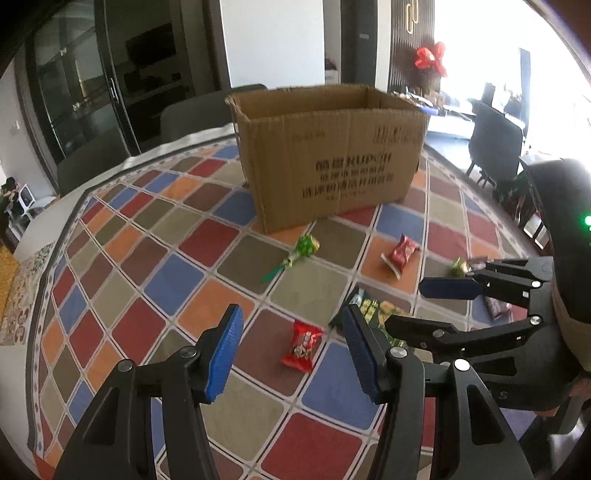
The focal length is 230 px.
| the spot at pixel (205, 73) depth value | 1027 mm |
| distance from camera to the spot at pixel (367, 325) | 93 mm |
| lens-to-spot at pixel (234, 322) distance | 101 mm |
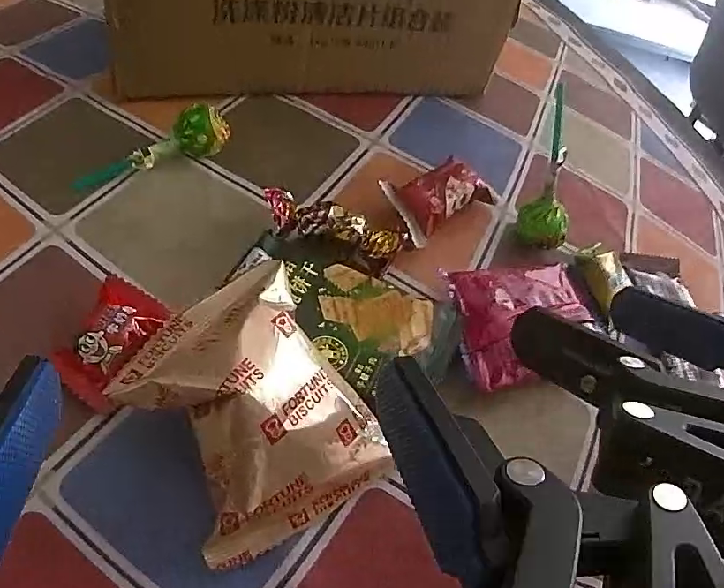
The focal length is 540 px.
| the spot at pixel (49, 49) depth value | 272 mm |
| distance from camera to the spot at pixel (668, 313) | 179 mm |
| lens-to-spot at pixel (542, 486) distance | 81 mm |
